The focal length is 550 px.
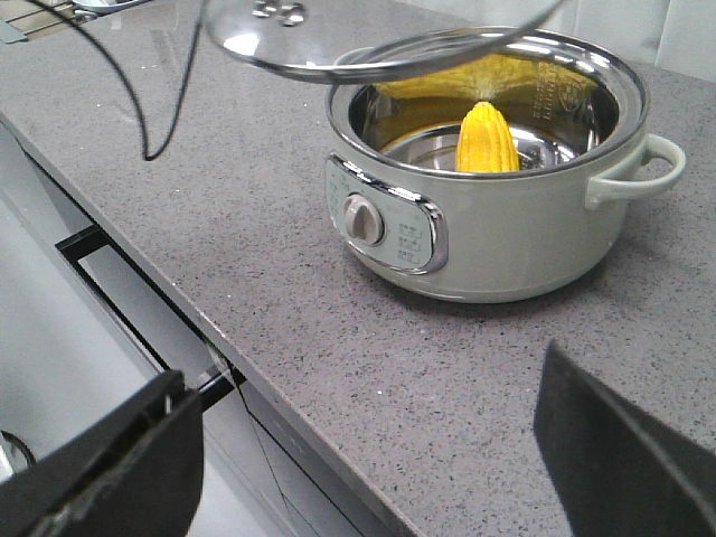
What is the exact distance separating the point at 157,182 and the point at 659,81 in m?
0.61

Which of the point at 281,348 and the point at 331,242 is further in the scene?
the point at 331,242

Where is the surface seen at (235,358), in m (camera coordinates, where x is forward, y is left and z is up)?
(0.443, 0.095, -0.083)

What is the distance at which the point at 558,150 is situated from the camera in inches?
19.45

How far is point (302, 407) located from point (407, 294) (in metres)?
0.13

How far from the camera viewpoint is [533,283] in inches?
15.66

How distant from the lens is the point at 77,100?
0.79 m

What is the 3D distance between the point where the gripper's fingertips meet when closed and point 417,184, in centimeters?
25.6

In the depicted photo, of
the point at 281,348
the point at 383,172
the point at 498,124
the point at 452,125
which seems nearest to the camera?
the point at 383,172

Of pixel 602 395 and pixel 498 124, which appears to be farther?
pixel 498 124

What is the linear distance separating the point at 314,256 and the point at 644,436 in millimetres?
428

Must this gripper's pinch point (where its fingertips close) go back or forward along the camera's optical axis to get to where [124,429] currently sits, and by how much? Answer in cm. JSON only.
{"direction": "back", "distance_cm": 2.8}

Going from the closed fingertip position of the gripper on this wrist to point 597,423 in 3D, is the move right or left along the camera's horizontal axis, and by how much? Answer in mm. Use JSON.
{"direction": "right", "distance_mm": 36}

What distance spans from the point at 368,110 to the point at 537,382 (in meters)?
0.26

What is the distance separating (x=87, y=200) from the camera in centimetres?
60.6

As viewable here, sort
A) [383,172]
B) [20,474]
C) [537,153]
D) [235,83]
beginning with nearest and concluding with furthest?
[20,474] < [383,172] < [537,153] < [235,83]

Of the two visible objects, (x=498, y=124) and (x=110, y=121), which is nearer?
(x=498, y=124)

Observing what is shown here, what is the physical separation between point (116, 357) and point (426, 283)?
140.1 centimetres

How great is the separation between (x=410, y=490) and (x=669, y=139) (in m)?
0.47

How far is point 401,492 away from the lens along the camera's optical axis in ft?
1.10

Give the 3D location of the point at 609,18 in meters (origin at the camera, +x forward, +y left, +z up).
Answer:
(0.719, -0.329, 0.306)

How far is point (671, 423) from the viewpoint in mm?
354

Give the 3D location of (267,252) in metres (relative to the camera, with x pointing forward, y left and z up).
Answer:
(0.511, 0.080, 0.003)

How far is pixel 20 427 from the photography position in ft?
4.71

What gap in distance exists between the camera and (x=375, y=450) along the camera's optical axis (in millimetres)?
359

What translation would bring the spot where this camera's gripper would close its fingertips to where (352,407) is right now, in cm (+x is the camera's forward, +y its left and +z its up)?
(26.7, 0.4, -7.4)

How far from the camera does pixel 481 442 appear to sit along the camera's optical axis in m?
0.36
